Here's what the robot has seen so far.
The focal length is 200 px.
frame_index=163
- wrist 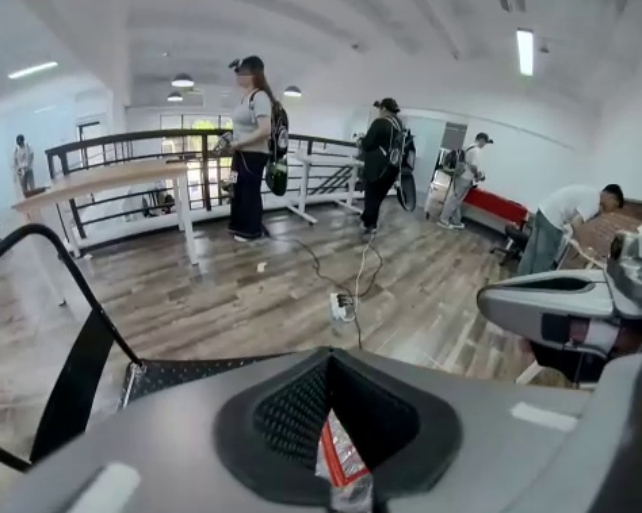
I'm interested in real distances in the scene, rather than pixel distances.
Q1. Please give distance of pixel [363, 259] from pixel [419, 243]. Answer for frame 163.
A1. 0.94 m.

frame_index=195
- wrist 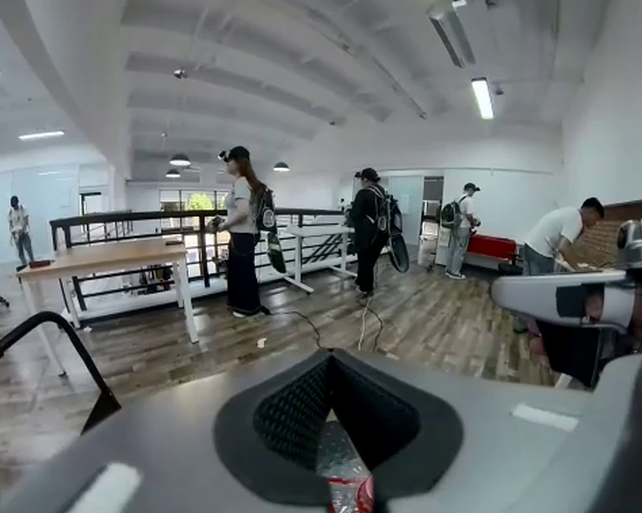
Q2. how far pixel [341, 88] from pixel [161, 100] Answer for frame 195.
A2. 3.97 m.

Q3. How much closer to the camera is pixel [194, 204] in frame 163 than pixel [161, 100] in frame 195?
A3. 0.98 m.

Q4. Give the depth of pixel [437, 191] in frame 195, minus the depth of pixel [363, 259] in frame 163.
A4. 3.20 m.

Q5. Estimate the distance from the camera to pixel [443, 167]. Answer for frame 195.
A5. 3.83 m.

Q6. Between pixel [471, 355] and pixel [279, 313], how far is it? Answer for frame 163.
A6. 1.23 m.

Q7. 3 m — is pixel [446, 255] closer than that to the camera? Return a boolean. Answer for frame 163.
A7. True

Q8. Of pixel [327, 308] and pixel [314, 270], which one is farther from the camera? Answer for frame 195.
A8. Pixel [314, 270].

